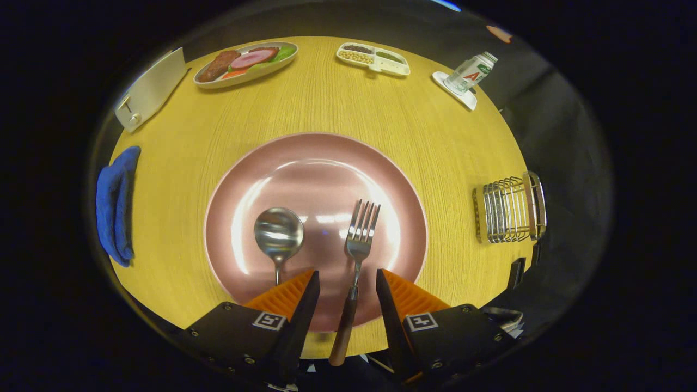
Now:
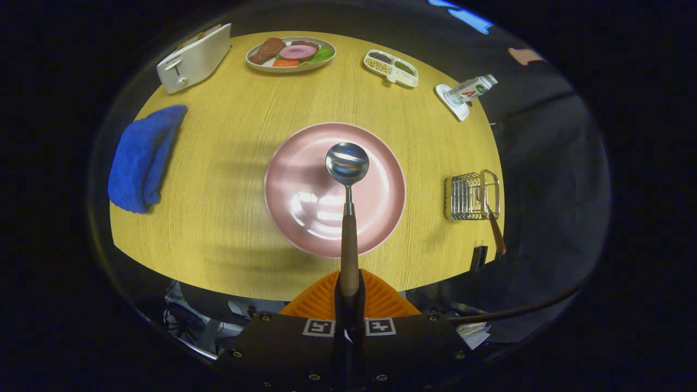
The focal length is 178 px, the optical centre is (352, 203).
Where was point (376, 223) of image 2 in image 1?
hidden
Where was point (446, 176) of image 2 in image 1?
[474, 186]
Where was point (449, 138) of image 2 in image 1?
[465, 133]
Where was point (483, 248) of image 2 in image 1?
[521, 261]
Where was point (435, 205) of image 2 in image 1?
[466, 229]
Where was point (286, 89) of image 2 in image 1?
[237, 103]
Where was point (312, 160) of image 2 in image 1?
[270, 201]
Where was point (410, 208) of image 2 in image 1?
[434, 243]
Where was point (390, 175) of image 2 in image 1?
[398, 201]
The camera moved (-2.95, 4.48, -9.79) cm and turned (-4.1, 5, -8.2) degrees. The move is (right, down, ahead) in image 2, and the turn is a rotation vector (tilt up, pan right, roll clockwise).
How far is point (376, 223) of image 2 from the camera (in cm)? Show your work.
Match in image 1: hidden, so can't triangulate
Depth by eye ≈ 26.9 cm
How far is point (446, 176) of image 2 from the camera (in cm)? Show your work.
Match in image 1: (474, 186)
Lens distortion: too large to triangulate
Depth by eye ≈ 35.8 cm
